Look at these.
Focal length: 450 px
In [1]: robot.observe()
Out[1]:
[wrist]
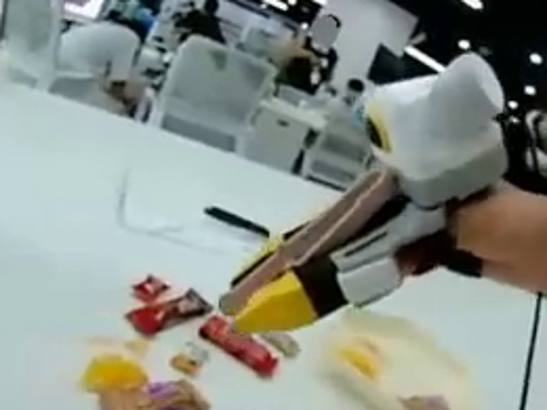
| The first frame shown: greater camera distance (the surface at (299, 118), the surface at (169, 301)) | the surface at (299, 118) |
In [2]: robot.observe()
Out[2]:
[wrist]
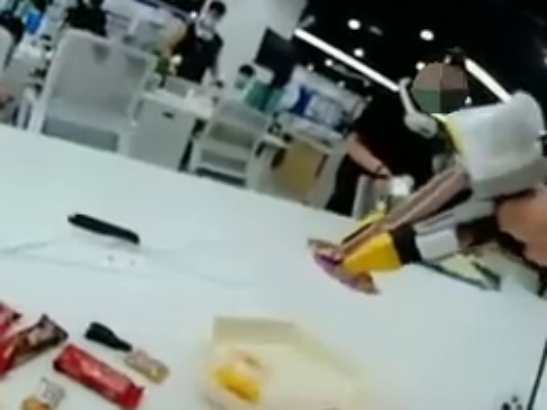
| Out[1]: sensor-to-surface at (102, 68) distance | 2032 mm |
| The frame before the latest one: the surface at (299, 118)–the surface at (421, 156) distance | 2832 mm |
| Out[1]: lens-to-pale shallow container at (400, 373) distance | 491 mm |
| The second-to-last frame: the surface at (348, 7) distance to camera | 5199 mm |
